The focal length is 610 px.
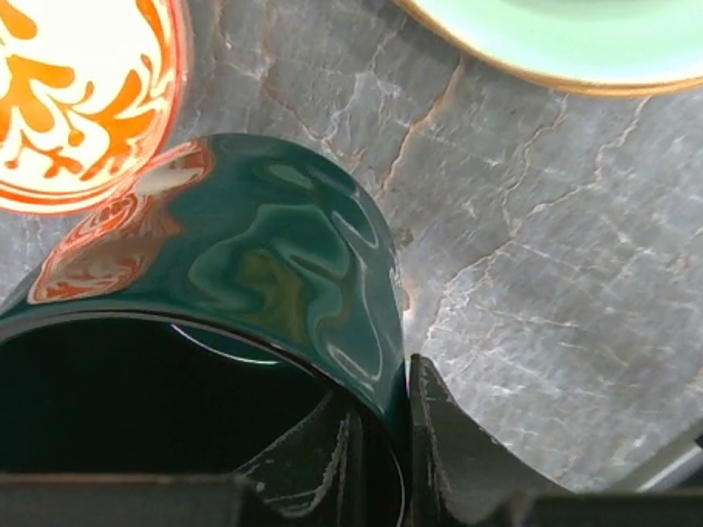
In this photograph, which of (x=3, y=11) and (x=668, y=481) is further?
(x=668, y=481)

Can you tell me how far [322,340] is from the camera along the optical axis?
0.340 feet

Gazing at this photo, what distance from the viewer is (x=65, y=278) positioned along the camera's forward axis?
0.342 ft

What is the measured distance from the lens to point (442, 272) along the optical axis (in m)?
0.26

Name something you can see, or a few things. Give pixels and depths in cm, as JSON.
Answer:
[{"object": "dark green mug", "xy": [220, 275], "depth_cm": 10.4}]

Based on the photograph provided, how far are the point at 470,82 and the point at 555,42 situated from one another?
4.7 cm

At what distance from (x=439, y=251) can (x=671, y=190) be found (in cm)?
9.4

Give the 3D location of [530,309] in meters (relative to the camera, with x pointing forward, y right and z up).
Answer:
(0.255, 0.077, -0.020)

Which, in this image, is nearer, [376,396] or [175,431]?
[376,396]

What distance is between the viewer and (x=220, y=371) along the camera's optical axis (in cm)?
18.7

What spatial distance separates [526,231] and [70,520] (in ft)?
0.75

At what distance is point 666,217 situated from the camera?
0.755 ft

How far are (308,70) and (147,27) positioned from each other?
0.06m

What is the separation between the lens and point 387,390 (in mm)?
112

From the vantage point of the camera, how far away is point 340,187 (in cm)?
15.3

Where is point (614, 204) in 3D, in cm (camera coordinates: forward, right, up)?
(23.2, 10.4, 2.3)

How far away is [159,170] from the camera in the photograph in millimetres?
145

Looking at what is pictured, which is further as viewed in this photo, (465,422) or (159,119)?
(159,119)
